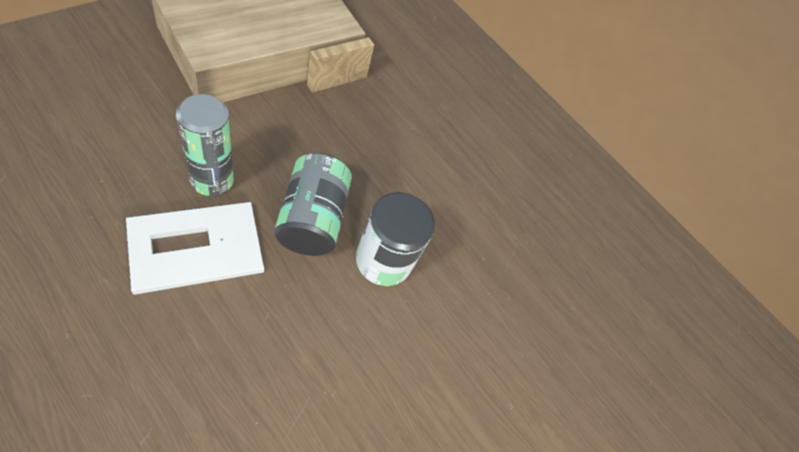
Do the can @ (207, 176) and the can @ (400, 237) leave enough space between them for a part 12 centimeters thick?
Yes.

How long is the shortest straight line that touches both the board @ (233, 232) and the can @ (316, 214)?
~2 centimeters.

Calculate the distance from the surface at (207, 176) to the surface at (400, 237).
~25 centimeters.

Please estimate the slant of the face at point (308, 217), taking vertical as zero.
~89 deg.

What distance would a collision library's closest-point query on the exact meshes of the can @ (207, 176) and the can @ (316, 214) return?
~7 centimeters.

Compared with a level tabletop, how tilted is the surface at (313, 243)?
~90 deg.

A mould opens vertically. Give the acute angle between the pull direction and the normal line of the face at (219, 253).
~0 deg.

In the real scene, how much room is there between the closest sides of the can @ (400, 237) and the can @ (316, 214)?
~3 centimeters.

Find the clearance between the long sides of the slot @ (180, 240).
~3 centimeters.

